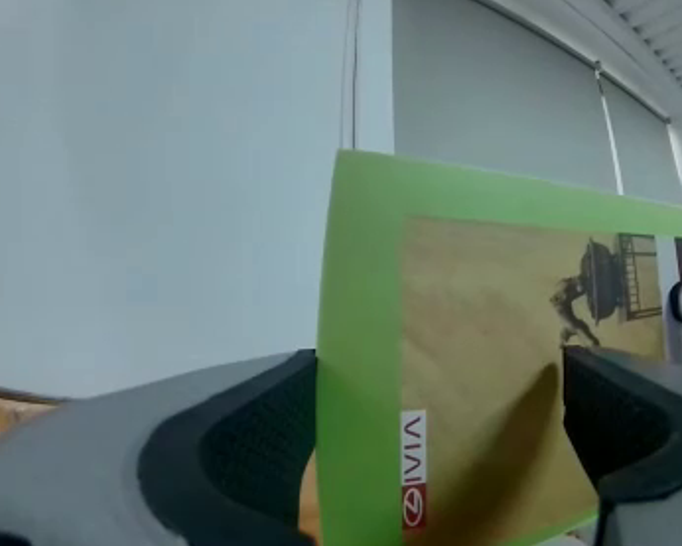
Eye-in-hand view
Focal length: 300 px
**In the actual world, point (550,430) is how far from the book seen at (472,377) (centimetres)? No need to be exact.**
4 cm

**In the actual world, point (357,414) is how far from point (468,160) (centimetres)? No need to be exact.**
108 cm

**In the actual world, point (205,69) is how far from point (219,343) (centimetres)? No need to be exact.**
58 cm

